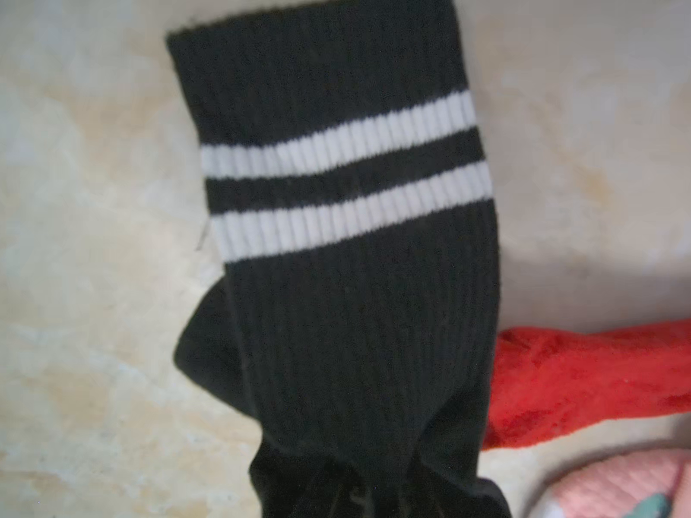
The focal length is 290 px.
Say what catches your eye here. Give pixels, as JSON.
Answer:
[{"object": "black sock", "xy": [341, 268]}]

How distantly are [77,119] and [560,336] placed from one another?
0.558 feet

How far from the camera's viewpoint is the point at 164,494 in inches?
5.35

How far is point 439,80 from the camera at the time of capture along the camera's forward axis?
0.277ft

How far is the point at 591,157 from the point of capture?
8.9 cm

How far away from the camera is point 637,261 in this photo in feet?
0.32

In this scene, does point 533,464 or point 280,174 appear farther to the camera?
point 533,464

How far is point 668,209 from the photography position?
0.09 m

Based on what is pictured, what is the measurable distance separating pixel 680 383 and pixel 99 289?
0.741ft

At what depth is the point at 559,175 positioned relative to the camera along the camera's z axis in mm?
91

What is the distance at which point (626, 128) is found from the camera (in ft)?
0.28

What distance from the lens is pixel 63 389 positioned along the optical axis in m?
0.12

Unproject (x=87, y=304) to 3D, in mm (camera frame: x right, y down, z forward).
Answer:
(-88, 15, 109)

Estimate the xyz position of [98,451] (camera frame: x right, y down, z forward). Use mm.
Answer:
(-102, 75, 129)

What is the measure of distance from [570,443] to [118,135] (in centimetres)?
21.1

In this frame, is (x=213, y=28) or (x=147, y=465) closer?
(x=213, y=28)

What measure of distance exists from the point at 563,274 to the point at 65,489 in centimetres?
22.4

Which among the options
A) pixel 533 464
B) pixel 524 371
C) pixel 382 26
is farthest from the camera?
pixel 533 464
